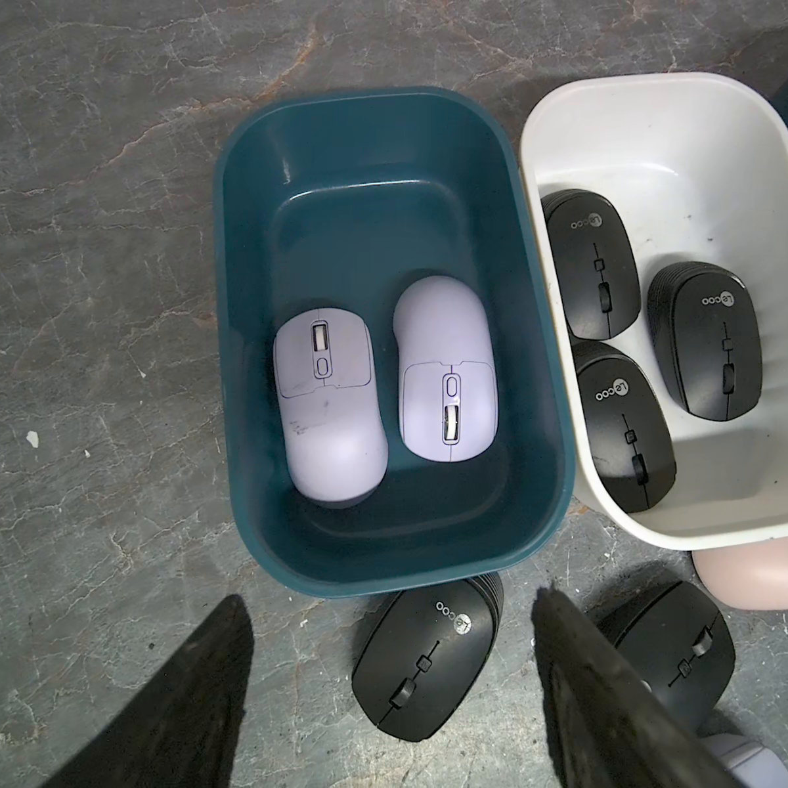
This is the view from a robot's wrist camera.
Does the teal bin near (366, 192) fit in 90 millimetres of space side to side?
no
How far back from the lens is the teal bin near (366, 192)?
303 millimetres
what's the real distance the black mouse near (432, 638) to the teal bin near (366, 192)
259 millimetres
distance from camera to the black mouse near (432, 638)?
228 millimetres
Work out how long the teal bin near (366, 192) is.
246 millimetres
